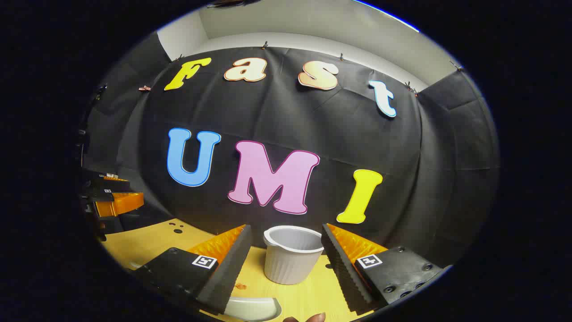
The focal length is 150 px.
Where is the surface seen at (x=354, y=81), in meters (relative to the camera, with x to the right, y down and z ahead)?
(0.371, -0.517, 0.593)

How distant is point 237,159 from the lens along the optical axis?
2.012ft

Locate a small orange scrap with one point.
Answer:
[241, 285]

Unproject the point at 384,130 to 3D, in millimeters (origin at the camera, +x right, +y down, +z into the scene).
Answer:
(512, -200, 600)

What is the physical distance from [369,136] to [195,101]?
3.044ft

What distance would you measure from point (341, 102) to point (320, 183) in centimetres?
44.7

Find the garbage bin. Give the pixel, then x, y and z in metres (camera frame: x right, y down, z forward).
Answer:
[292, 260], at (0.015, 0.321, 0.333)

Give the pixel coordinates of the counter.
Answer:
(143, 243)

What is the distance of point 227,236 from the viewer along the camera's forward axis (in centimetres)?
11.1

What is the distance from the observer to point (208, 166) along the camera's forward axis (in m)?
0.61

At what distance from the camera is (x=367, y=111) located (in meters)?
0.60

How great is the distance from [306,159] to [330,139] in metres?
0.15

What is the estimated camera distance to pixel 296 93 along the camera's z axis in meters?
0.60

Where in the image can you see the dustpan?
(254, 308)

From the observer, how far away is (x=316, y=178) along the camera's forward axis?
61.0 centimetres

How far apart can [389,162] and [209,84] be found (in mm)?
1068

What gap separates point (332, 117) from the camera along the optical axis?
23.52 inches

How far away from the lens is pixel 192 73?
1.874 ft
